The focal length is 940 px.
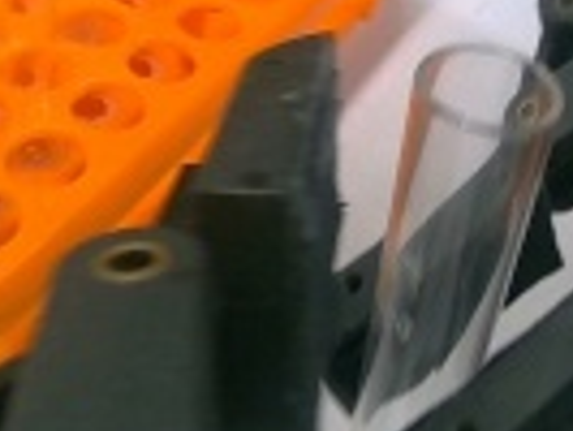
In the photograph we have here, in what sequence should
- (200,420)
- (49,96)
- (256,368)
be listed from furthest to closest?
1. (49,96)
2. (256,368)
3. (200,420)

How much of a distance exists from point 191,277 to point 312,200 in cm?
1.4

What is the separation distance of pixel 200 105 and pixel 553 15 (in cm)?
10.9

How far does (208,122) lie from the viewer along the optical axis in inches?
9.63

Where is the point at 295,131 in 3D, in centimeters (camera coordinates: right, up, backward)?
(0.1, 0.8, -8.8)

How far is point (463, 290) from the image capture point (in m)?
0.13

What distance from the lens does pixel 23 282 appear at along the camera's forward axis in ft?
0.66

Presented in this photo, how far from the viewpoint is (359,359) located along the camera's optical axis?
0.14 metres

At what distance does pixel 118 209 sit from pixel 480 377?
0.12 m

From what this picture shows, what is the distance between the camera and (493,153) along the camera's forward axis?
0.10 m

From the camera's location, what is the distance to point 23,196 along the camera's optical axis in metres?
0.21

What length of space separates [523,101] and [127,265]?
4.9 cm

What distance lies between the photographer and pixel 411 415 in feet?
0.46

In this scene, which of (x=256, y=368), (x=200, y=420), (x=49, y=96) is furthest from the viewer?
(x=49, y=96)

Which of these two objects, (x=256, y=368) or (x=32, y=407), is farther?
(x=256, y=368)

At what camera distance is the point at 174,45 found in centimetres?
25.1

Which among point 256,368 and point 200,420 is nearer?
point 200,420

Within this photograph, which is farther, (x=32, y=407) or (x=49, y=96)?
(x=49, y=96)

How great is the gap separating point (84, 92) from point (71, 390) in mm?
179

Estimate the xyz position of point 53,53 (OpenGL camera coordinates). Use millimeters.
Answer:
(-59, 42, -242)

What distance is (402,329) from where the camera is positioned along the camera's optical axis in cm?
13.2

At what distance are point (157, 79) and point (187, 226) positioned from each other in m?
0.18

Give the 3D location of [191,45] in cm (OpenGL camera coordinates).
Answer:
(-2.5, 4.6, -25.2)
